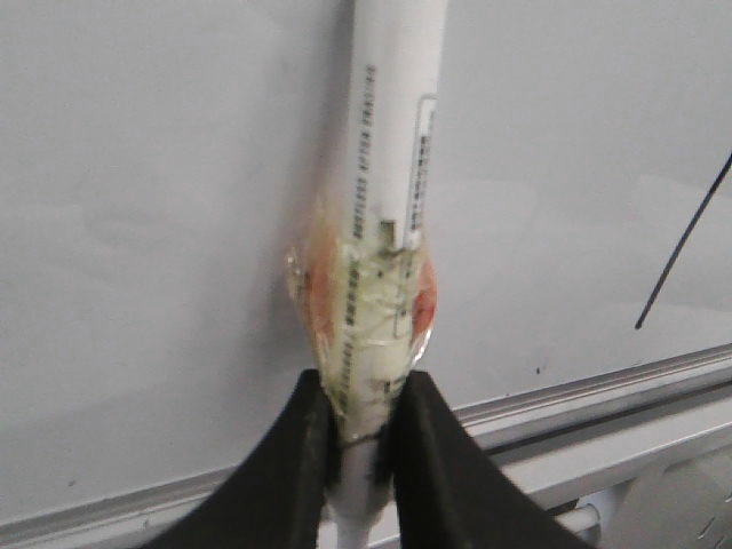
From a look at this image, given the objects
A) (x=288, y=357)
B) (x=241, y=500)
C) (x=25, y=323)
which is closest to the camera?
(x=241, y=500)

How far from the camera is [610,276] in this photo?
0.651 ft

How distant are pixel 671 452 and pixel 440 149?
21.5 cm

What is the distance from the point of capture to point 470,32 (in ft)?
0.44

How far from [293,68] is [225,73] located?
0.01m

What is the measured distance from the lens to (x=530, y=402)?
0.729 ft

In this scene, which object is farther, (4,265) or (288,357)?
(288,357)

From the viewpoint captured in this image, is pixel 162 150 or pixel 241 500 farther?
pixel 162 150

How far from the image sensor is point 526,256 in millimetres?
181

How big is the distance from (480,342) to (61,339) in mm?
129

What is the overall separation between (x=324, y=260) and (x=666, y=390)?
0.20m

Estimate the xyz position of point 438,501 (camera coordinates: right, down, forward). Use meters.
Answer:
(0.009, 0.031, 0.070)

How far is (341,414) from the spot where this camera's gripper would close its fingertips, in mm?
7

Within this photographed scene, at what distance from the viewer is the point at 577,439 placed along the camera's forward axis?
259 millimetres

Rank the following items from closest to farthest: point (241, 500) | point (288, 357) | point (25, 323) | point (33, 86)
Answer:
point (241, 500)
point (33, 86)
point (25, 323)
point (288, 357)

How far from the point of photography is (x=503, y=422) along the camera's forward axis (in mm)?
222

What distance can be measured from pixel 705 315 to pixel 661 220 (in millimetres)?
63

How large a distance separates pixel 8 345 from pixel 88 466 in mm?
47

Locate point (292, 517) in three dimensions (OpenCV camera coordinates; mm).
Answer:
(-9, 31, 66)

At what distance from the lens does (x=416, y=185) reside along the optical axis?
0.376 ft

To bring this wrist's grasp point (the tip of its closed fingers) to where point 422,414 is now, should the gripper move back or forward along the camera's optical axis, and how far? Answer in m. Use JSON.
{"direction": "back", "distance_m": 0.023}

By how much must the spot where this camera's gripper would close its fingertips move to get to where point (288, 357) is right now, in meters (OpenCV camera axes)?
(-0.023, -0.002, 0.049)

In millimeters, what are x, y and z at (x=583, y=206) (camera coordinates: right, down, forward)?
(68, -14, 177)

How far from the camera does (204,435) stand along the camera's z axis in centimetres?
17.7

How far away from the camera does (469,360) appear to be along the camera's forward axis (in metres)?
0.20

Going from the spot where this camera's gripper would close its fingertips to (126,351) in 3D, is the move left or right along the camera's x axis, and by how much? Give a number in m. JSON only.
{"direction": "left", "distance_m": 0.058}

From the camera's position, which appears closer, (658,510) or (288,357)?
(288,357)
